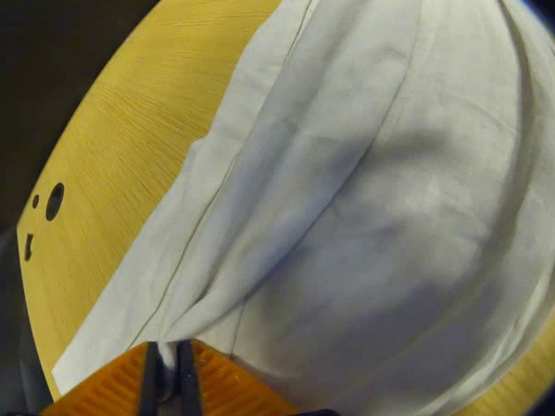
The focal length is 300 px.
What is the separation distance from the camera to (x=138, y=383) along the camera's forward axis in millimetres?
81

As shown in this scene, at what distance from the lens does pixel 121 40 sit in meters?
0.360

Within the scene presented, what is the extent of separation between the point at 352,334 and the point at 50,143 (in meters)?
0.500

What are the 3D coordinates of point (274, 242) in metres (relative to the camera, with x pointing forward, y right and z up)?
(0.129, -0.001, -0.017)

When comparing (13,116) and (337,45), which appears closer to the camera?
(337,45)

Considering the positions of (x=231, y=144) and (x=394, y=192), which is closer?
(x=394, y=192)

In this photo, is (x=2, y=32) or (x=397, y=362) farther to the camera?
(x=2, y=32)

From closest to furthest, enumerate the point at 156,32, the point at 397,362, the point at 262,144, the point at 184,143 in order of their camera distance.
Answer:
the point at 397,362 → the point at 262,144 → the point at 184,143 → the point at 156,32

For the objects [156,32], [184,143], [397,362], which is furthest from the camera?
[156,32]

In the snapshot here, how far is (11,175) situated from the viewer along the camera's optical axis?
1.053ft

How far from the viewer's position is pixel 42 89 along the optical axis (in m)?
0.289

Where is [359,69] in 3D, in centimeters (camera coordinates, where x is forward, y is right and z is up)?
(13.6, 4.9, 7.8)

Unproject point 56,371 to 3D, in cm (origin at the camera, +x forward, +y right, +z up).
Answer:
(18.1, -19.0, -18.3)

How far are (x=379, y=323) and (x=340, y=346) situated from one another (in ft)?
0.059

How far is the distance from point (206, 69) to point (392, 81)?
0.164 metres

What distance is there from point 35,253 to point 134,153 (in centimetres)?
23.4

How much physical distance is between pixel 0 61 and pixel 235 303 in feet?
1.358

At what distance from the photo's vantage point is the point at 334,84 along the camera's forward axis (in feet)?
0.461

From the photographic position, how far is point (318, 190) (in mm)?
130

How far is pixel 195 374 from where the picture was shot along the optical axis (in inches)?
3.63

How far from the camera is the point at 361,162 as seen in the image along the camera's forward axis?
12.8cm

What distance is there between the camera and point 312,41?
0.143 m

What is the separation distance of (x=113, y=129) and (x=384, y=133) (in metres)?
0.275
